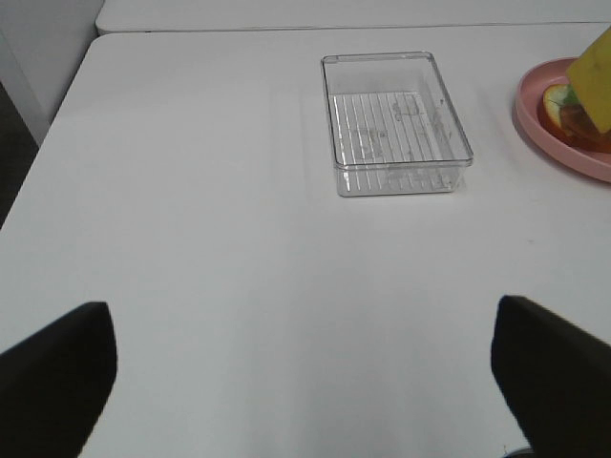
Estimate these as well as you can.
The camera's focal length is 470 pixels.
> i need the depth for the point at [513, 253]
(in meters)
0.437 meters.
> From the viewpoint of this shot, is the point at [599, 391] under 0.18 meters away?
Yes.
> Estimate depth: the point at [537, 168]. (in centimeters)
50.9 centimeters.
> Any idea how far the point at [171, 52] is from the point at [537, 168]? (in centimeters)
49.1 centimeters.
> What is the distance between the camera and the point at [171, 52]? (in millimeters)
660 millimeters.
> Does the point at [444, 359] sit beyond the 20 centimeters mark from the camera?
Yes.
